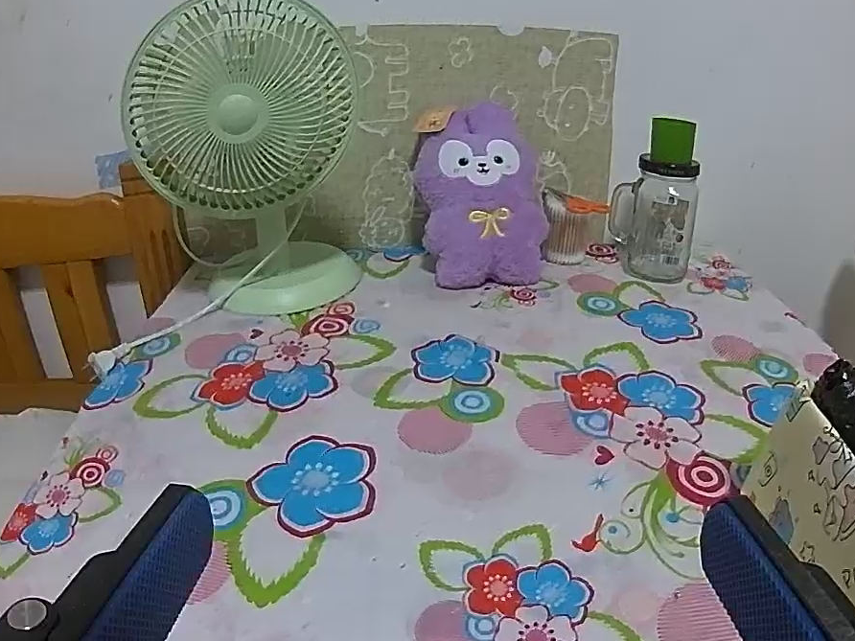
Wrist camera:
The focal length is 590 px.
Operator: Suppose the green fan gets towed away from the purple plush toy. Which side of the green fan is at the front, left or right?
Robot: Left.
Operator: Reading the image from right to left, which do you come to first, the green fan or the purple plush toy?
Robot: The purple plush toy.
